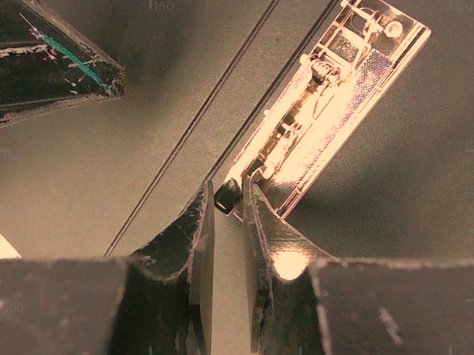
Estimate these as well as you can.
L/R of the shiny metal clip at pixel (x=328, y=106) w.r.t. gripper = right
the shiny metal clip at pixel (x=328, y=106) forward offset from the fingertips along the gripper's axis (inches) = 0.8
